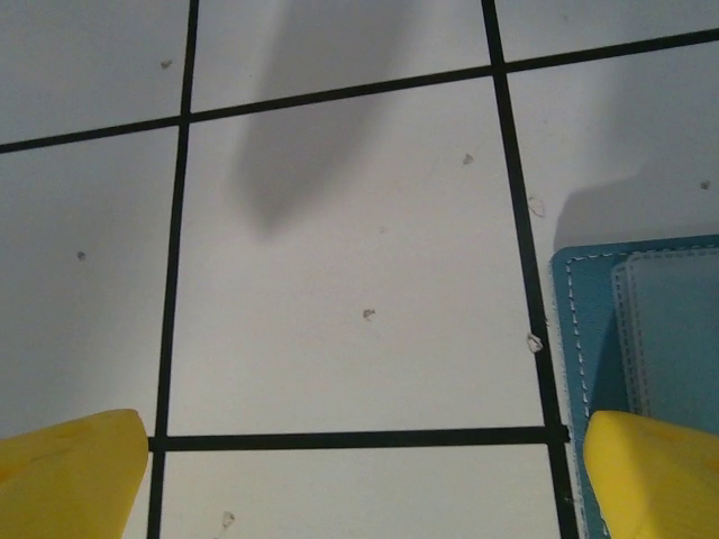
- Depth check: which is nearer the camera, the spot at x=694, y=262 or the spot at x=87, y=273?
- The spot at x=694, y=262 is closest.
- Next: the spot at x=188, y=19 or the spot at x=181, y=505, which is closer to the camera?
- The spot at x=181, y=505 sits closer.
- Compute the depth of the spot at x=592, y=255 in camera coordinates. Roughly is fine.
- The camera is 11cm from the spot at x=592, y=255.
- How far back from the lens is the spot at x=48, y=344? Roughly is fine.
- I'd say 13cm.
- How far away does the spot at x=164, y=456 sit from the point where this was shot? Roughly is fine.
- 12cm or so.
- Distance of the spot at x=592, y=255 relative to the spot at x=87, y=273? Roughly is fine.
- About 14cm, straight-line.
